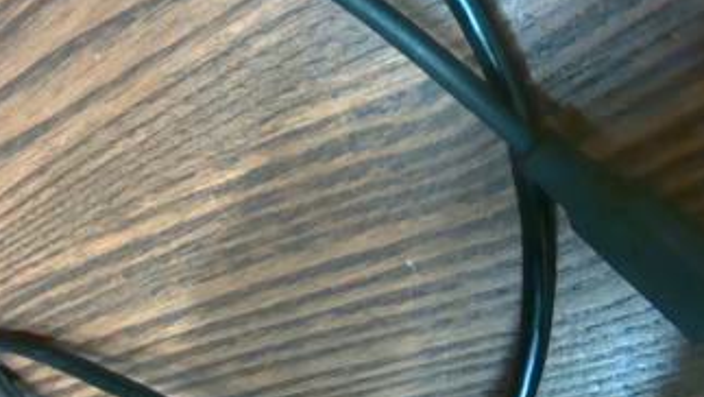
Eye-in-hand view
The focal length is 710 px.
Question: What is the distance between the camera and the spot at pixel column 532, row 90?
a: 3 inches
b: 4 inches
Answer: b: 4 inches

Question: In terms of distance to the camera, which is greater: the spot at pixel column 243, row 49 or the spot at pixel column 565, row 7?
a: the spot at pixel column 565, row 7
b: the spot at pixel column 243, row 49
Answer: b: the spot at pixel column 243, row 49

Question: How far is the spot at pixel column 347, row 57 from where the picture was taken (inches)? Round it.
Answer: 4 inches

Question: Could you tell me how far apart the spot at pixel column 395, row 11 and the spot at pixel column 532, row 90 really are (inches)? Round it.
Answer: 1 inch

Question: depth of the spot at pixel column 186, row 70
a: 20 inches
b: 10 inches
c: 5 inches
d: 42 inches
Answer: c: 5 inches

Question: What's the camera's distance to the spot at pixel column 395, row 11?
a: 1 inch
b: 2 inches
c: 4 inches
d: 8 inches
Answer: c: 4 inches

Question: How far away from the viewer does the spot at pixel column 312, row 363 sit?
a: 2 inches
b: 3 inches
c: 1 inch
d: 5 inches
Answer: d: 5 inches

